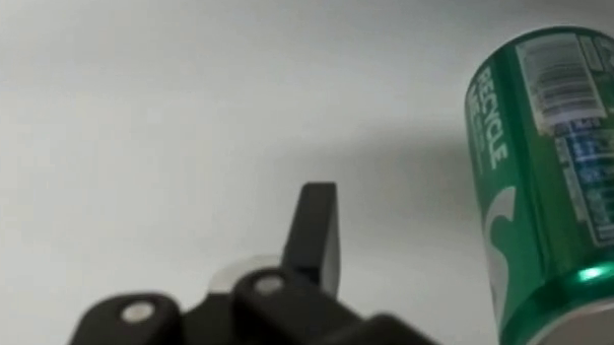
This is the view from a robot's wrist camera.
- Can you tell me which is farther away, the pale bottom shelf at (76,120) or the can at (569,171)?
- The pale bottom shelf
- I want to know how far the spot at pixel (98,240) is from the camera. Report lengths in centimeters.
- 28.4 cm
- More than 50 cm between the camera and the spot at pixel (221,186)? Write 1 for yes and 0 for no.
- 0
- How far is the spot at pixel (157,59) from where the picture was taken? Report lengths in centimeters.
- 23.2 cm
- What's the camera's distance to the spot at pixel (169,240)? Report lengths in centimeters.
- 28.1 cm
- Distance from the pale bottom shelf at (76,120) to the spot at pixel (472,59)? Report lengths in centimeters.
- 12.8 cm
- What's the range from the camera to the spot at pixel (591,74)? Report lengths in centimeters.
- 19.6 cm
